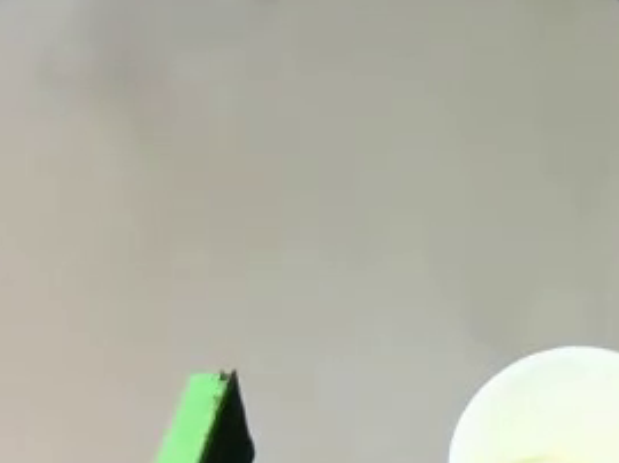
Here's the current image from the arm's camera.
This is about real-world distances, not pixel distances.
The estimated distance from pixel (528, 452) to pixel (338, 395) is 15.8 cm.
Between pixel (338, 395) and pixel (528, 452), the nearer to the camera turns out to be pixel (528, 452).
Pixel (49, 228) is at a depth of 52.7 cm.
